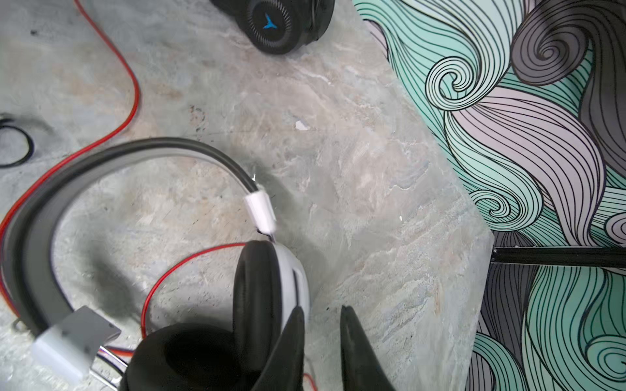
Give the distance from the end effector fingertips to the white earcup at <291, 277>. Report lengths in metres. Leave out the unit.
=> 0.089
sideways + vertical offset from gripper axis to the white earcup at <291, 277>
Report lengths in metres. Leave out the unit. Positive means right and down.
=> (-0.023, 0.051)
